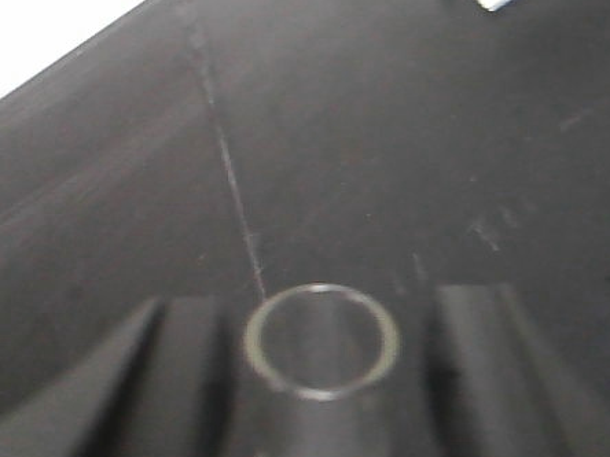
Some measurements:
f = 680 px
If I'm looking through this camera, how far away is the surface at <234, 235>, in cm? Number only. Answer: 35.1
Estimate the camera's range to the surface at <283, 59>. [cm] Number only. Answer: 41.7
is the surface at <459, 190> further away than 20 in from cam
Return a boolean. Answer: False
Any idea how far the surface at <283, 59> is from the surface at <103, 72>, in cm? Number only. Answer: 19.5
